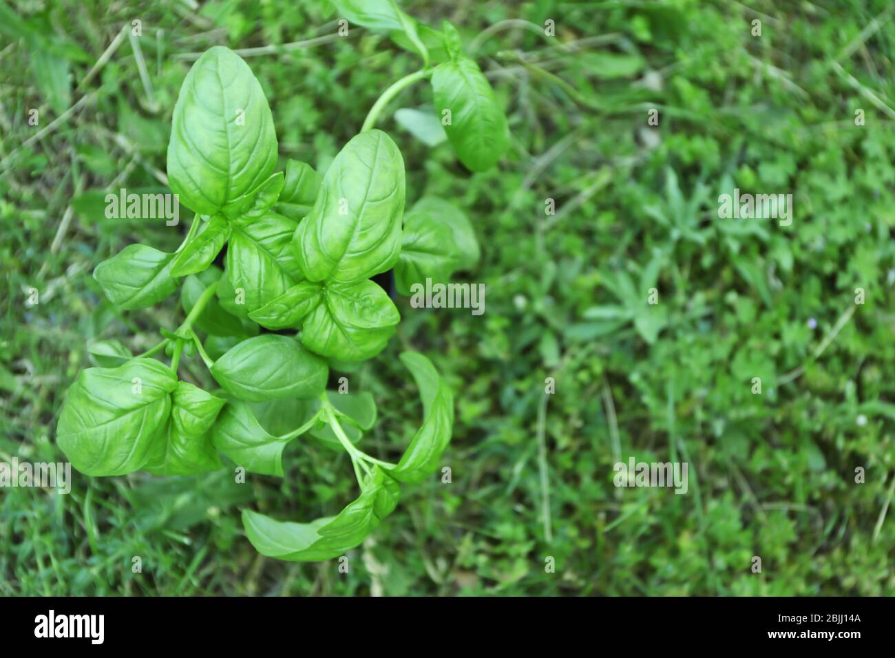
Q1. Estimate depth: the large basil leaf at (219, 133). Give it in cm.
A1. 41.3 centimetres

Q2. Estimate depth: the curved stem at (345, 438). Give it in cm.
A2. 45.2 centimetres

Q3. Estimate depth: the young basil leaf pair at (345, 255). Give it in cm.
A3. 42.4 centimetres

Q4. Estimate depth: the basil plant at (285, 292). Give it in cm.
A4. 42.6 centimetres

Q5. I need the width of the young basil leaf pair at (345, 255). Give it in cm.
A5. 4.0 centimetres

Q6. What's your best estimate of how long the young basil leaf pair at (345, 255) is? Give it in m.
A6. 0.090 metres

